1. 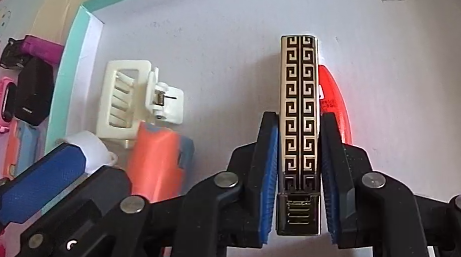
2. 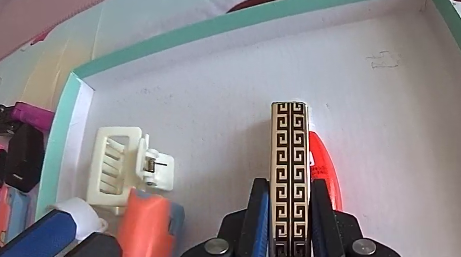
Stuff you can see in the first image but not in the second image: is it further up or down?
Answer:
Down
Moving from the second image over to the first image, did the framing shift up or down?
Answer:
Down
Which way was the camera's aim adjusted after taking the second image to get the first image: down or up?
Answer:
Down
